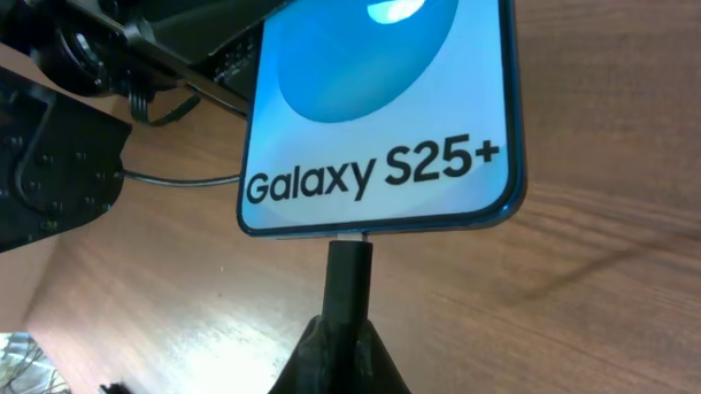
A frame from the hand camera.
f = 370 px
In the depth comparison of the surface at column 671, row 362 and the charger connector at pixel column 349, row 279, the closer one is the charger connector at pixel column 349, row 279.
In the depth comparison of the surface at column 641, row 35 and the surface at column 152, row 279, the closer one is the surface at column 641, row 35.
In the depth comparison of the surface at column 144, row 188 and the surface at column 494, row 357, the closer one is the surface at column 494, row 357.
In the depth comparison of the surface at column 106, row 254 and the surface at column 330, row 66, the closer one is the surface at column 330, row 66.
